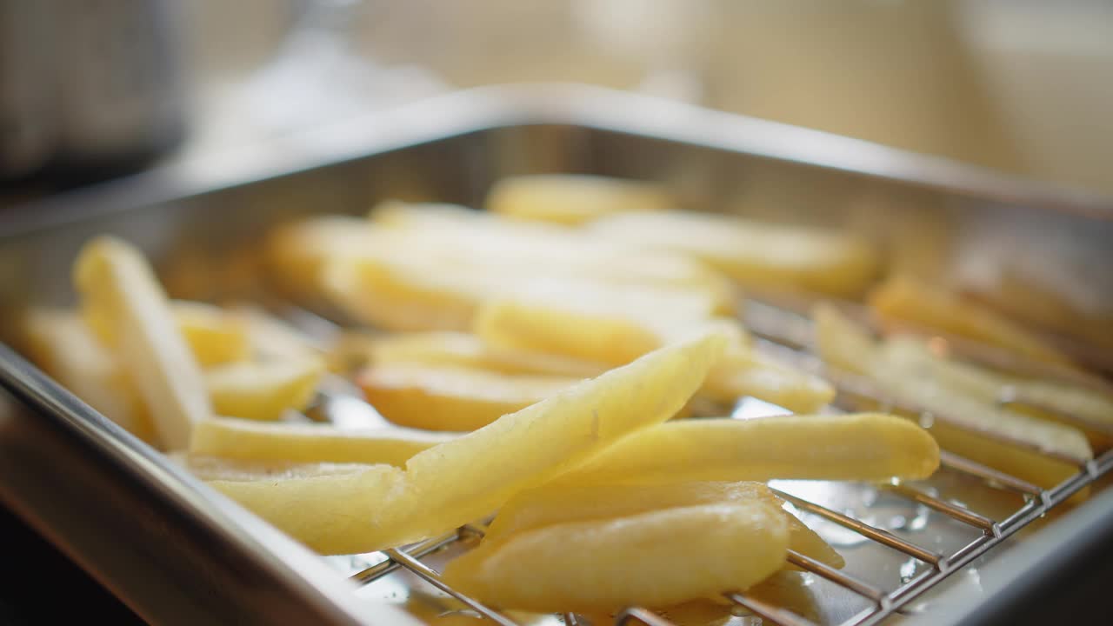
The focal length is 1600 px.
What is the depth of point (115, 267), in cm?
30.9
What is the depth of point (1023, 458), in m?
0.269
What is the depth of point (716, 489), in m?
0.227
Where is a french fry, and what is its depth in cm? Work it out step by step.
Position in the image: (480, 459)
Edge pixels: (289, 530), (720, 352)
Size in the image = sqrt((720 - 289)^2 + (530 - 352)^2) = 466 px
Actual size ≈ 6.5 cm
Distance from the camera = focal length * actual size / size in the image = 1600 * 6.5 / 466 = 22.3 cm
